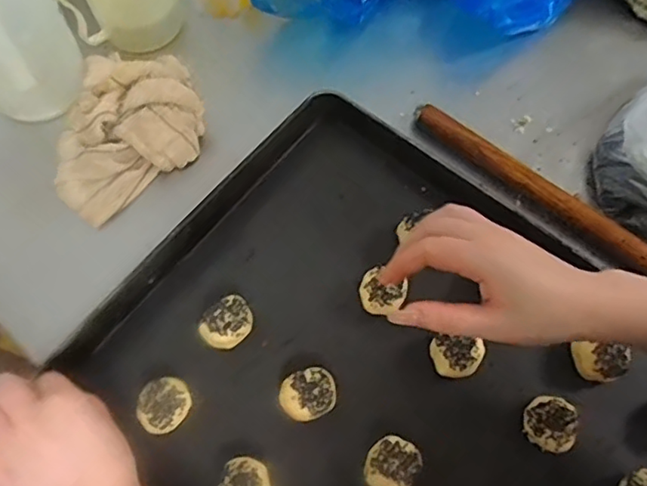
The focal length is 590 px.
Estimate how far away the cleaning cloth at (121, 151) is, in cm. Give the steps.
Opposite edges: (98, 54), (98, 228)
Actual span ≈ 17.2 cm
Span in the image = 228 − 54 = 174 px
Distance from the camera = focal length × actual span ÷ span in the image = 590 × 17.2 ÷ 174 = 58.3 cm
